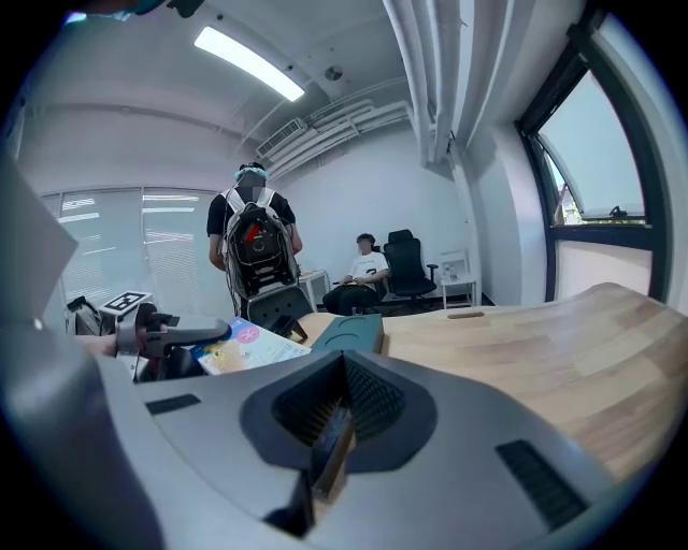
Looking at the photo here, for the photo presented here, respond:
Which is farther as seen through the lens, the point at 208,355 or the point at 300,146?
the point at 300,146

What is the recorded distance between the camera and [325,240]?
2866 mm

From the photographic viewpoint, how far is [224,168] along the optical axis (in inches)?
82.93

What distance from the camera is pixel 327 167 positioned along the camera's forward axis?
263.4 centimetres

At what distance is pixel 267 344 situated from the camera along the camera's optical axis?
177 mm

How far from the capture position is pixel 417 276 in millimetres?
2133

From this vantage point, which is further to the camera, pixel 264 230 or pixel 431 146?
pixel 431 146

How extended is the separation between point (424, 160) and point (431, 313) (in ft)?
7.43

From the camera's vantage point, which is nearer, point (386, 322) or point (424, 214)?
point (386, 322)

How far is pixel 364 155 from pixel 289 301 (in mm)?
2639

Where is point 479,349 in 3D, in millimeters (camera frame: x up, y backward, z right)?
(-176, -283, 307)

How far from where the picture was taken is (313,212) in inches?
113.40

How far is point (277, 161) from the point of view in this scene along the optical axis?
241.4 centimetres

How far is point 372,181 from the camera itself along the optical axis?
2353 mm

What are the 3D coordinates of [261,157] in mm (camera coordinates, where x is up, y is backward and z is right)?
(1936, -2228, -1388)

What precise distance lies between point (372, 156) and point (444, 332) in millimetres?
2769

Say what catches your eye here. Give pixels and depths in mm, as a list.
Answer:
- package [252,345]: 171 mm

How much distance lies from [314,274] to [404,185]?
1.99 meters
